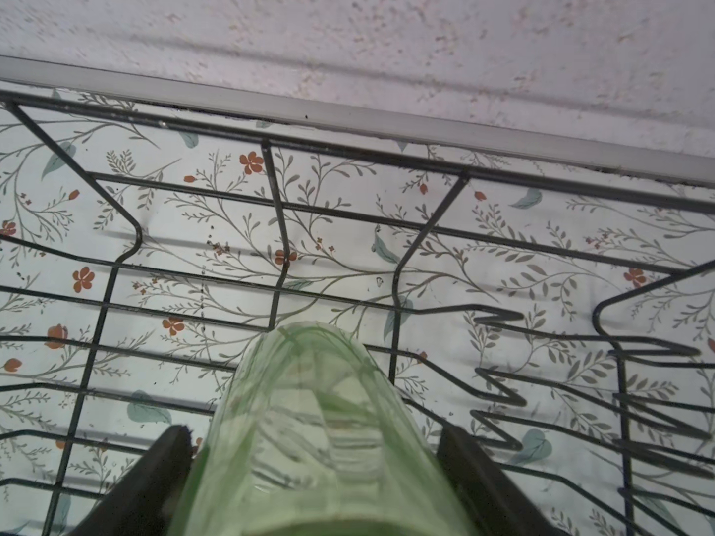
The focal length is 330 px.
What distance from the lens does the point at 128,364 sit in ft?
0.70

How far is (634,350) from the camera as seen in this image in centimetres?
26.5

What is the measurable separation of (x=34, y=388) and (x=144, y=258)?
0.11 metres

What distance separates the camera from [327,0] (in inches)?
8.43

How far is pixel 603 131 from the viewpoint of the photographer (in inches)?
12.00

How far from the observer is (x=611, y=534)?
0.24 meters

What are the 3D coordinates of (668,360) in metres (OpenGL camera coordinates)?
(0.216, -0.061, -0.267)

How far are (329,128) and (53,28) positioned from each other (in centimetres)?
23.9

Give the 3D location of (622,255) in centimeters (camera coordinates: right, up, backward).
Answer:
(19.7, 1.0, -27.8)

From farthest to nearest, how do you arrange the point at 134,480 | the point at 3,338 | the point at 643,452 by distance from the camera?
the point at 643,452
the point at 3,338
the point at 134,480

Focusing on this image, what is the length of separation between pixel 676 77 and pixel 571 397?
224 millimetres

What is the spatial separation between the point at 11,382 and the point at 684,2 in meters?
0.47

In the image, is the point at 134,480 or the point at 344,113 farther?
the point at 344,113

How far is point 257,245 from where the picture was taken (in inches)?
9.43

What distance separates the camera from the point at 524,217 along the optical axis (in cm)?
27.3

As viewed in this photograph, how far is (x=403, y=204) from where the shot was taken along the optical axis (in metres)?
0.26

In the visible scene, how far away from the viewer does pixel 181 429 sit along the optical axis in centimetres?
8.6

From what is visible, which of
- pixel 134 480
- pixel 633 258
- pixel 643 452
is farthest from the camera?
pixel 633 258

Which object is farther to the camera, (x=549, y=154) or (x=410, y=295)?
(x=549, y=154)

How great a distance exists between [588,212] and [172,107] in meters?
0.34

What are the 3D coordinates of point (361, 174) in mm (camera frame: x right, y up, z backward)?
(2, 69, -261)

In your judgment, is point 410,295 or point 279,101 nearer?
point 410,295

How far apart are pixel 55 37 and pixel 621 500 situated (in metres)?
0.53
